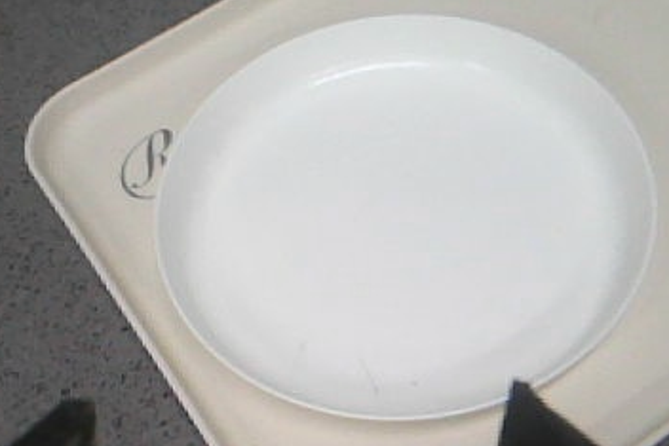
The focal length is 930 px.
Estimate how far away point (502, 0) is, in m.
0.417
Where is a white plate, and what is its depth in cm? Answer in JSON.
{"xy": [407, 207], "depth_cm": 36.2}
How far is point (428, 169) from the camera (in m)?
0.370
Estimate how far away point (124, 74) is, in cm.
41.4
